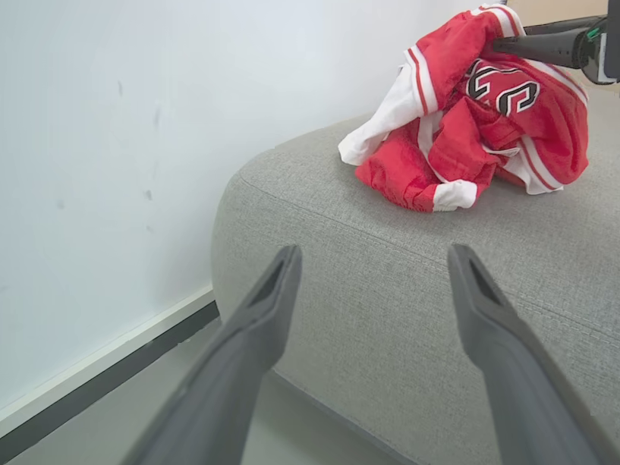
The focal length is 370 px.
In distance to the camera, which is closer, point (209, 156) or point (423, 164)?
point (423, 164)

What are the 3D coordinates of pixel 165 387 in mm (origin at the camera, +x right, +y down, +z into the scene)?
(-197, 215, 534)

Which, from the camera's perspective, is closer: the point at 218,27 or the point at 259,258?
the point at 259,258

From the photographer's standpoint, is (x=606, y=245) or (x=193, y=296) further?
(x=193, y=296)

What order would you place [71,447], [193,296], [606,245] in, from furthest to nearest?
1. [193,296]
2. [71,447]
3. [606,245]

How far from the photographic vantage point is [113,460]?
1.488 ft

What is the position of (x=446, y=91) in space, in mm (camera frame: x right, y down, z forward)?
(113, -118, 291)

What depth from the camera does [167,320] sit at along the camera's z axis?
1.845ft

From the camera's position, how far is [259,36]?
21.11 inches

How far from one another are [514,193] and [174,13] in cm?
41.8

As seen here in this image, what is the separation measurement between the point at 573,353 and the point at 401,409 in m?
0.16

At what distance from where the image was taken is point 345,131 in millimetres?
459

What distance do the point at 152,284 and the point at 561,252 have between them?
0.50 meters

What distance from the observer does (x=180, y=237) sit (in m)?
0.55

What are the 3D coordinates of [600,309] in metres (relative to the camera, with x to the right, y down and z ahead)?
(0.207, 0.055, 0.227)

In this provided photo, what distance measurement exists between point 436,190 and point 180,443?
0.848 ft

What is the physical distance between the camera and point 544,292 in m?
0.25

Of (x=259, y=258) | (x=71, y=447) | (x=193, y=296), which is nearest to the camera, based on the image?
(x=259, y=258)

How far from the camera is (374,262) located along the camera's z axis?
0.31m

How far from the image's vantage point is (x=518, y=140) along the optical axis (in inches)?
11.58

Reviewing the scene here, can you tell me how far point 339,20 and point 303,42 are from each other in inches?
3.91

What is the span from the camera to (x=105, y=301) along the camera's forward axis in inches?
19.38
